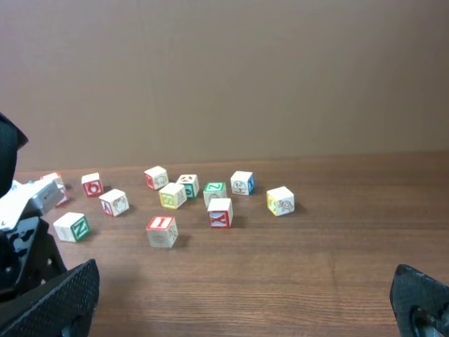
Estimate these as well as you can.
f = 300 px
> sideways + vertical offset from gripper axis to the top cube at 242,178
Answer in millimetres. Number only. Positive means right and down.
[-6, 153]
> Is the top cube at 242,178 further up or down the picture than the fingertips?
up
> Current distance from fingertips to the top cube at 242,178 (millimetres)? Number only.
407
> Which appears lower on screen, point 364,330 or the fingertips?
point 364,330
